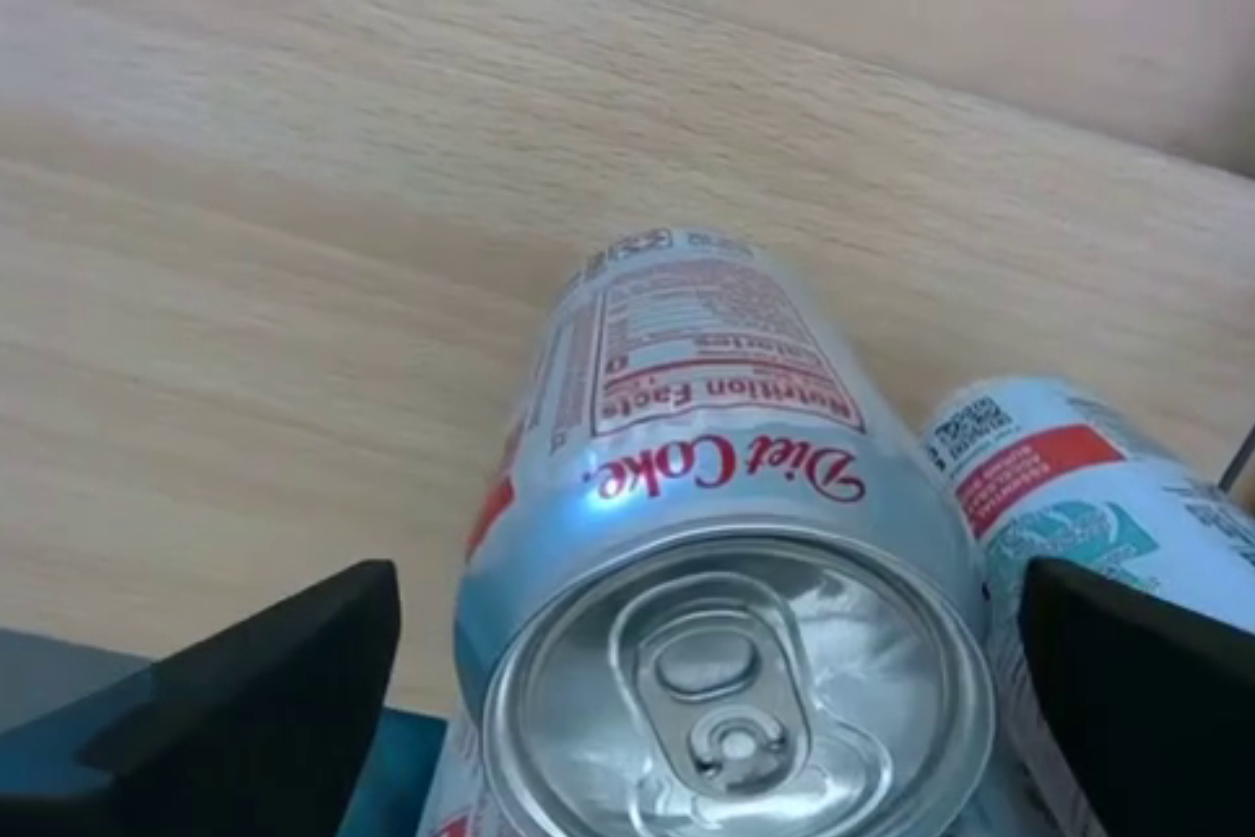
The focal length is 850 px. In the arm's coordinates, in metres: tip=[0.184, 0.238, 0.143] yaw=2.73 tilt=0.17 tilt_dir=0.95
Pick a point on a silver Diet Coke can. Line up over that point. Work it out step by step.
Silver Diet Coke can: pixel (728, 651)
Spot straight below the gripper: (722, 609)
Gap right in the image ≈ -0.001 m
Gap up in the image ≈ 0.009 m (as if seen from straight overhead; perspective puts the point's pixel below the landing spot)
Image right, in the arm's axes = (cos(yaw), sin(yaw)) = (cos(2.73), sin(2.73)) = (-0.916, 0.400)
Image up, in the arm's axes = (-sin(yaw), cos(yaw)) = (-0.400, -0.916)
Move = gap right × image right + gap up × image up = -0.001 × (-0.916, 0.400) + 0.009 × (-0.400, -0.916) = (-0.003, -0.009) m
Goal = tip + move = (0.184, 0.238) + (-0.003, -0.009) = (0.181, 0.229) m
Distance to move = √((-0.003)² + (-0.009)²) = 0.009 m
Lined up to begin with (within 0.02 m)? 0.009 < 0.02, so yes
